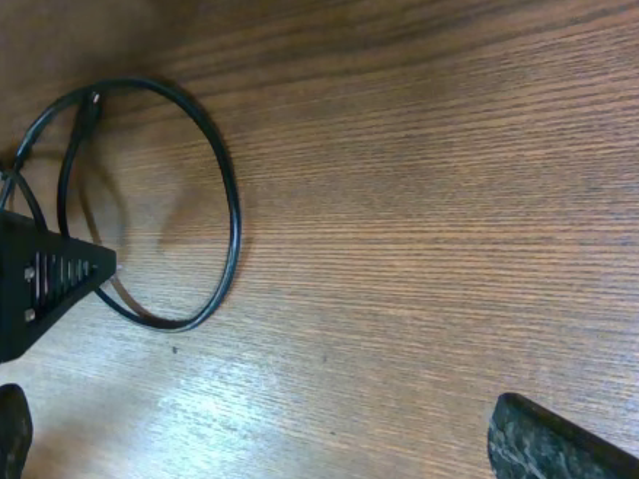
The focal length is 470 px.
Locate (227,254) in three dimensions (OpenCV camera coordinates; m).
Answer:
(-0.050, 0.008, 0.254)

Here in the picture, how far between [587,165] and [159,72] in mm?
207

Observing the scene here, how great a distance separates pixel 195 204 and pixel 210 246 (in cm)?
2.5

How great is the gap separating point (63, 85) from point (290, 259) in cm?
19.5

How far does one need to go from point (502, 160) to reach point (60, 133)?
0.27 meters

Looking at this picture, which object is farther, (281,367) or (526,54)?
(281,367)

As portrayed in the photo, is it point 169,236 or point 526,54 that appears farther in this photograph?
point 169,236

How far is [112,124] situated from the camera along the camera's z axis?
27.5cm

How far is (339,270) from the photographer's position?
8.89 inches

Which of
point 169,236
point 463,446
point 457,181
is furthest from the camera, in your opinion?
point 169,236

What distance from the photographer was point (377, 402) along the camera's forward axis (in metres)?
0.23

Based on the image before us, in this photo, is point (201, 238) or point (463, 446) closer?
point (463, 446)

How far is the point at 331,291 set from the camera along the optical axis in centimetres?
23.0

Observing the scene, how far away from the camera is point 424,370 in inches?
8.52

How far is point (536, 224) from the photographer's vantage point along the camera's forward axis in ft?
0.61

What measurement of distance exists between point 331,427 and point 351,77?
171 mm

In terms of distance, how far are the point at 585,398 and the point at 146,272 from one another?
233 mm

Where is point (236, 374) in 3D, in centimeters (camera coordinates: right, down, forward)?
(-4.8, 7.8, 26.9)

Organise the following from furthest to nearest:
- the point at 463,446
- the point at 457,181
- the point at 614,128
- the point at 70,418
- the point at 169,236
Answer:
the point at 70,418, the point at 169,236, the point at 463,446, the point at 457,181, the point at 614,128

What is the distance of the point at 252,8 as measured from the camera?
0.22 m

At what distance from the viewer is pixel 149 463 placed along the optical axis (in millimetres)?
324

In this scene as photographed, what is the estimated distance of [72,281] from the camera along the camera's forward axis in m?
0.24

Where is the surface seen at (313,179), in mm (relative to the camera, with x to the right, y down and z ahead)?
(-3, -28, 222)
